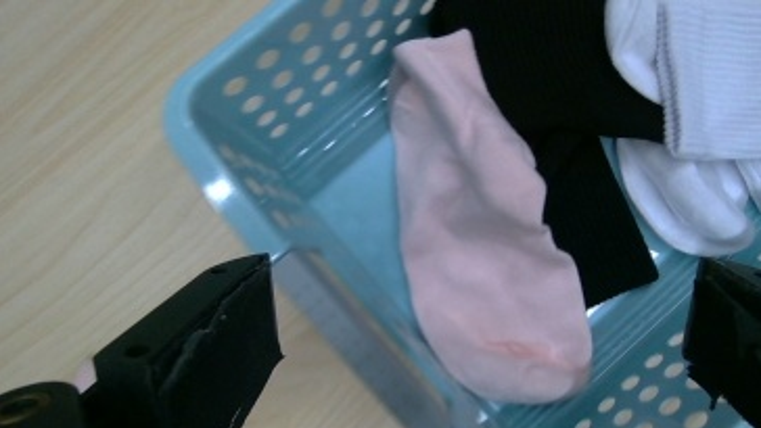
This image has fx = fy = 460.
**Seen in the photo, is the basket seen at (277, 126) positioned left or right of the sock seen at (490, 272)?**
Left

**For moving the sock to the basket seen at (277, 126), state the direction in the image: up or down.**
Up

